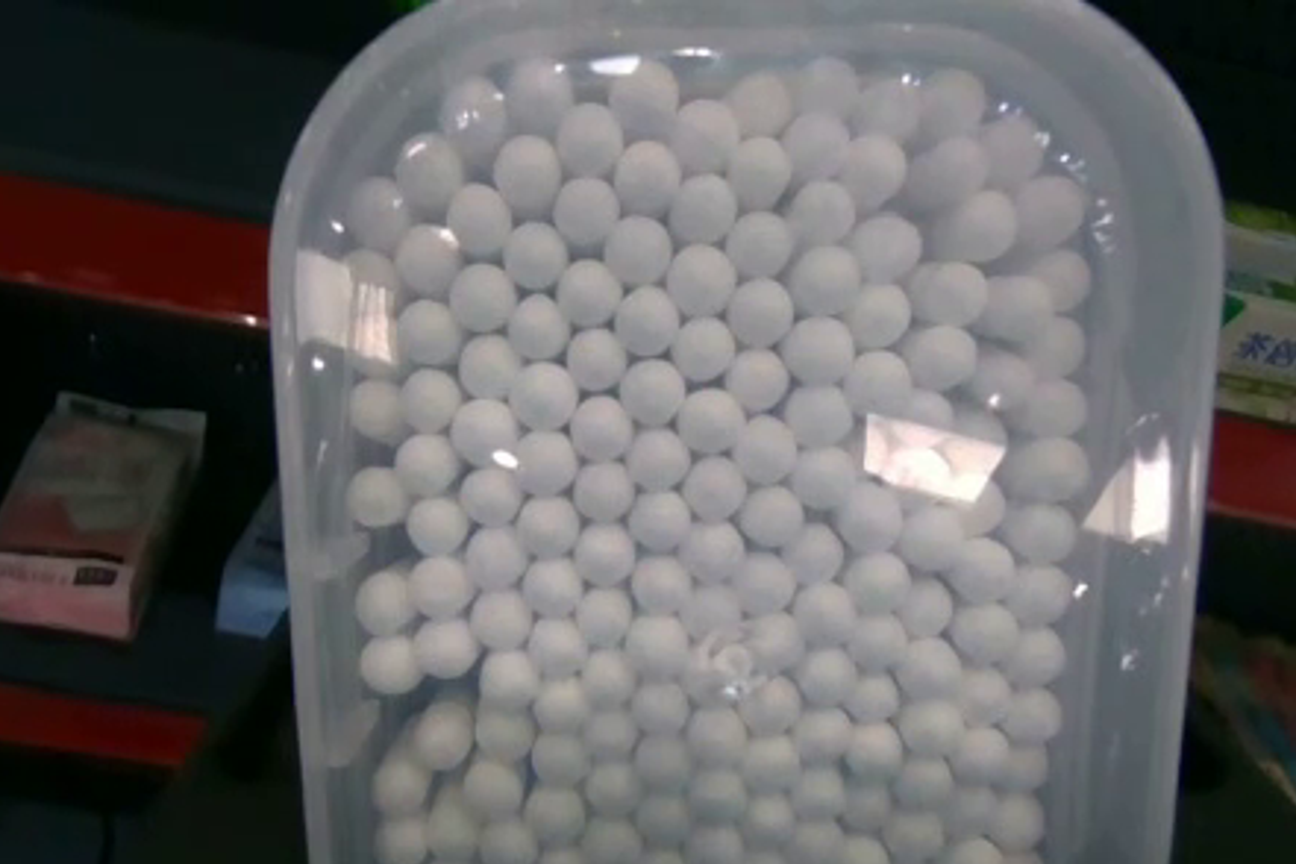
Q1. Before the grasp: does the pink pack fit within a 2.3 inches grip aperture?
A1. No

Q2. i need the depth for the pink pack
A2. 26.6 inches

